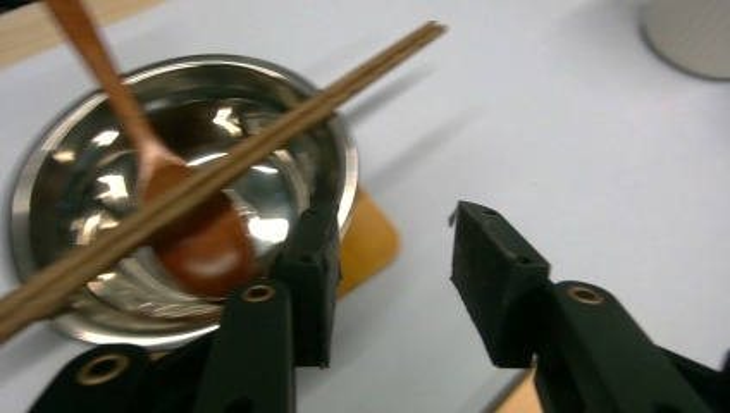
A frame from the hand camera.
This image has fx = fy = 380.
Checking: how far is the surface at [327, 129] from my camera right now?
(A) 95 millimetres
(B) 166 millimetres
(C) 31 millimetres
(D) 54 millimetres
(B) 166 millimetres

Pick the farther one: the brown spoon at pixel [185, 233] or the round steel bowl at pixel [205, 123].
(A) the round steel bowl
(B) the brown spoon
(A) the round steel bowl

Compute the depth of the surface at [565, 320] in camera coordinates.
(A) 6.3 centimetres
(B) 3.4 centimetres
(A) 6.3 centimetres

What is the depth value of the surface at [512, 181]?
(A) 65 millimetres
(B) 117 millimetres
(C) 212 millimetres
(C) 212 millimetres

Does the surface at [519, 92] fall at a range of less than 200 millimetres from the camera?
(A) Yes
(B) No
(B) No

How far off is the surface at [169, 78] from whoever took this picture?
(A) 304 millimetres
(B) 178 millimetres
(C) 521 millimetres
(B) 178 millimetres

